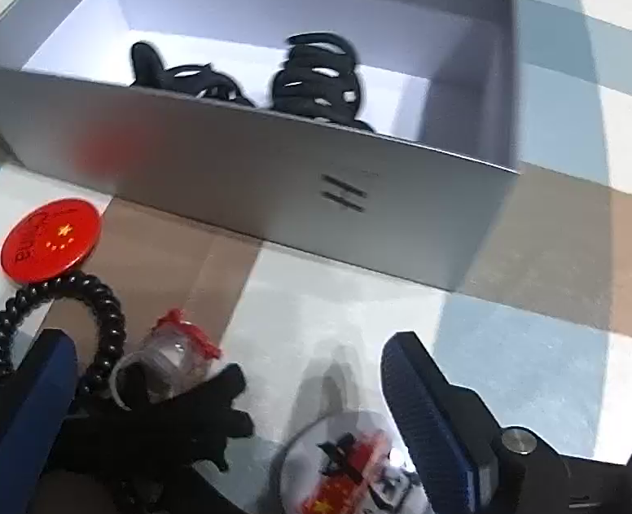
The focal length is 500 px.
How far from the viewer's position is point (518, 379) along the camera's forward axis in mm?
147

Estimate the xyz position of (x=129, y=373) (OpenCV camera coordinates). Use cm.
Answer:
(-5.6, 3.7, 14.3)

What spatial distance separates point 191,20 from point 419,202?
0.150 m

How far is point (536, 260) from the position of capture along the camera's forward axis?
16.6cm

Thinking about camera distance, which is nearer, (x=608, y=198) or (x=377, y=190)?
(x=377, y=190)

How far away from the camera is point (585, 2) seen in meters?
0.239

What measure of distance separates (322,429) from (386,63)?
0.487 ft

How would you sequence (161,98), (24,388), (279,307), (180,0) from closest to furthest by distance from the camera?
(24,388) → (161,98) → (279,307) → (180,0)

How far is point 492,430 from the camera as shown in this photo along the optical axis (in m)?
0.083

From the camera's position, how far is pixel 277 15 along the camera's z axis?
195 millimetres

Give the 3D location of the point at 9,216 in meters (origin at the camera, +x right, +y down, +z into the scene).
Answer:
(-0.124, -0.015, 0.176)

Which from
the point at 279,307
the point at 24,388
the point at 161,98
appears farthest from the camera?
the point at 279,307

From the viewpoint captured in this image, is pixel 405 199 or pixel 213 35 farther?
pixel 213 35

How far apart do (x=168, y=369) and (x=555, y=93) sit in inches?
7.72

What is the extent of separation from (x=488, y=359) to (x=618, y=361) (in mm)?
50

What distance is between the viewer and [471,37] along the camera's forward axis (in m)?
0.176

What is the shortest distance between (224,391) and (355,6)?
14.9cm

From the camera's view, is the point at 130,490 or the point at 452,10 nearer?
the point at 130,490

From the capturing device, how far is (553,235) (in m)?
0.170

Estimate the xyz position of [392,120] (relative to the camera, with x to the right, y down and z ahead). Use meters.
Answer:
(0.032, -0.053, 0.193)

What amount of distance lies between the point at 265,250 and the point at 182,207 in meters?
0.032

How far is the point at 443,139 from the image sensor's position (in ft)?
0.615

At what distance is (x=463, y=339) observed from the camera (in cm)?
15.4
